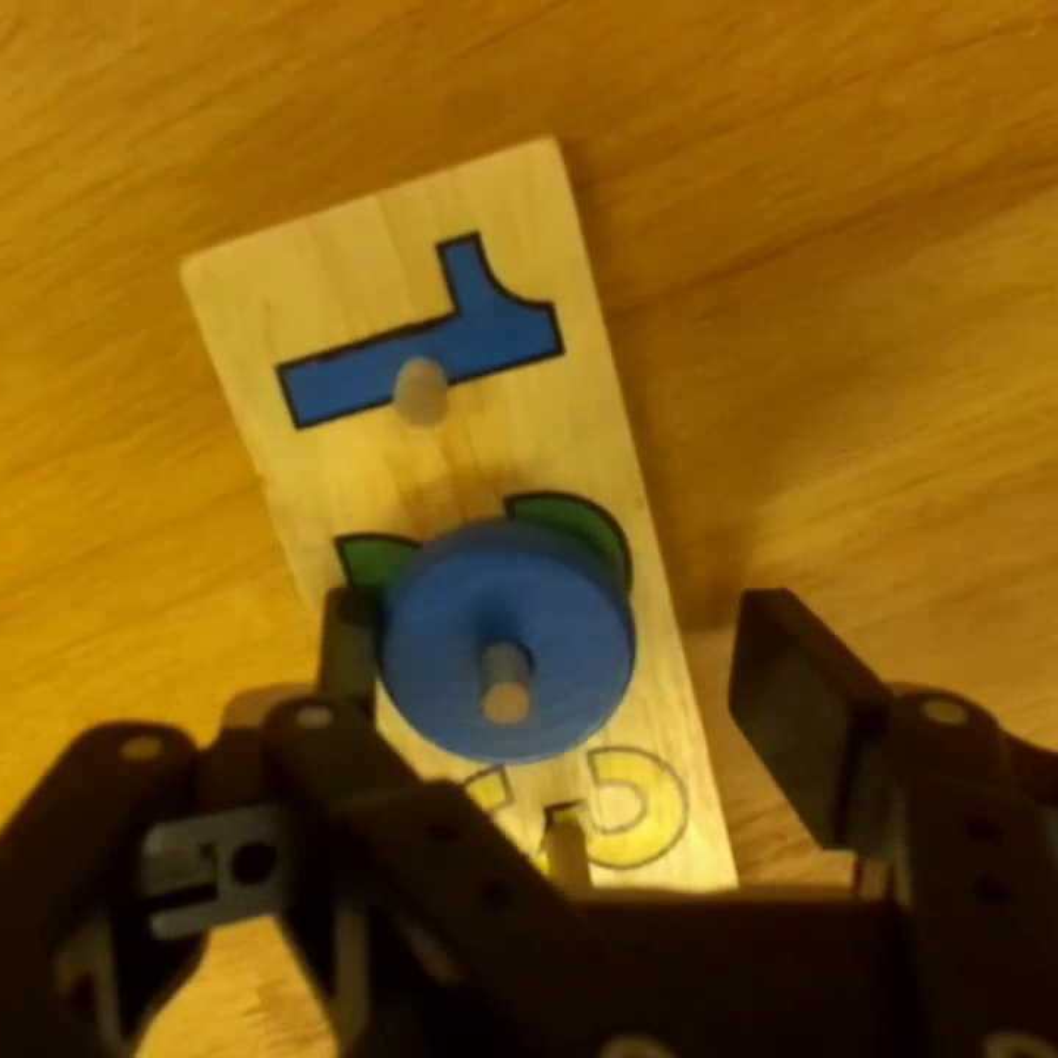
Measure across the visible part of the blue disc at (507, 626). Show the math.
Real size ≈ 3.8 cm
Edge pixels: (507, 520), (507, 761)
Apparent size = 761 - 520 = 241 px
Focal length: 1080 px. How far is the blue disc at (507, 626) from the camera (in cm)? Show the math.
Depth = focal length · real size / apparent size = 1080 · 3.8 / 241 = 17.0 cm
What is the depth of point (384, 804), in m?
0.099
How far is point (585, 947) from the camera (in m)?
0.078
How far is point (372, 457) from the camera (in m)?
0.165
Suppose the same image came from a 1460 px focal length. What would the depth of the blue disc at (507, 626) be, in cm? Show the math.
Depth = focal length · real size / apparent size = 1460 · 3.8 / 241 = 23.0 cm
